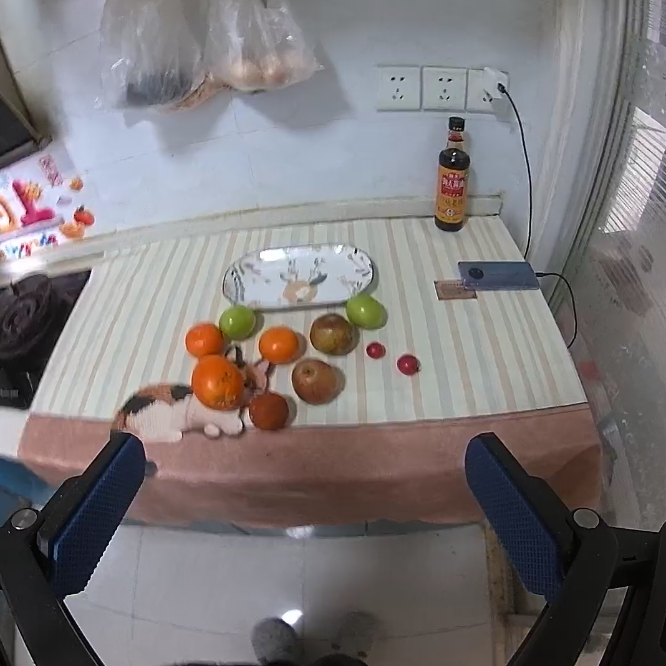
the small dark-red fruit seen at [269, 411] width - 5.5 cm
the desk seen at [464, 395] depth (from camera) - 53.0 cm
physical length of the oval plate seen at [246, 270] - 28.6 cm
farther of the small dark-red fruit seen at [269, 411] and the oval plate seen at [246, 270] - the oval plate
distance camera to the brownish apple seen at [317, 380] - 52.1 cm
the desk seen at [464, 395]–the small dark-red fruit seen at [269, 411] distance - 28.3 cm
